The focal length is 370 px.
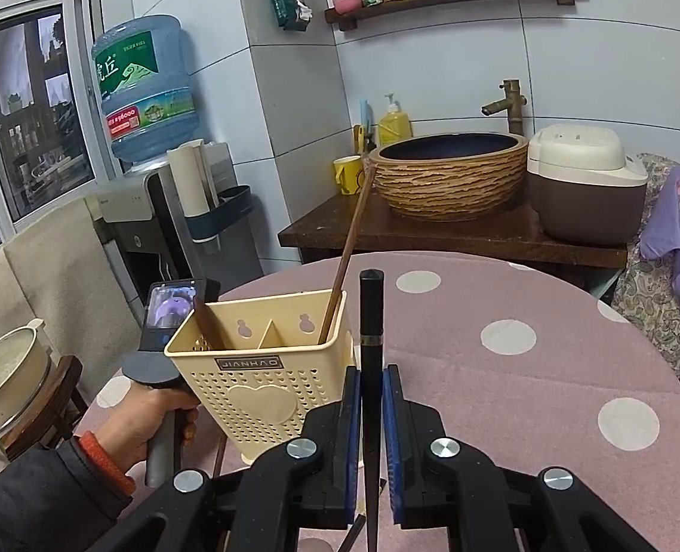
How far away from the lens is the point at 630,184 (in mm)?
448

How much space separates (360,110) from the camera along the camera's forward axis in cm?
109.0

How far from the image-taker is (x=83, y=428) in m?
0.414

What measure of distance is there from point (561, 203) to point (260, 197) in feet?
2.501

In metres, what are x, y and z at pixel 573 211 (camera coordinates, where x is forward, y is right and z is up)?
(0.527, 0.394, 0.113)

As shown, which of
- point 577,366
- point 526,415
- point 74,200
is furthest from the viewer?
point 74,200

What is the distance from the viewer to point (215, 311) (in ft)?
1.056

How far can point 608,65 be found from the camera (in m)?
0.678

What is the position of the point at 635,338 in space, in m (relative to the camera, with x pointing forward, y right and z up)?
(0.344, 0.366, -0.077)

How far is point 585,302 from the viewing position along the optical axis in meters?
0.432

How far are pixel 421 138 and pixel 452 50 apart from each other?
300 mm

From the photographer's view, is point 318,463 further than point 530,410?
No

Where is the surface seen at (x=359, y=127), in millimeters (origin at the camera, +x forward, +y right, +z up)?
(1106, 55, 475)

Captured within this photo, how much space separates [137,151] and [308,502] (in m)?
1.000

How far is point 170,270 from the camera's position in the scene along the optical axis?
0.899m

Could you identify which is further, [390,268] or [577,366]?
[390,268]

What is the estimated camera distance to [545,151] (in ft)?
1.725

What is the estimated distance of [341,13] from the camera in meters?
0.906

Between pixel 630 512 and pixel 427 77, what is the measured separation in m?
1.128

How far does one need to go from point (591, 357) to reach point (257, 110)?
88.4cm

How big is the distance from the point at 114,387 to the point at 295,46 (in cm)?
95.7

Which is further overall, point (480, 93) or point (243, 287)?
point (480, 93)

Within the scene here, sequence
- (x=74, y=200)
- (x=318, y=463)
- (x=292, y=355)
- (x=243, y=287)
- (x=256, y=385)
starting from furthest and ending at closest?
1. (x=74, y=200)
2. (x=243, y=287)
3. (x=256, y=385)
4. (x=292, y=355)
5. (x=318, y=463)
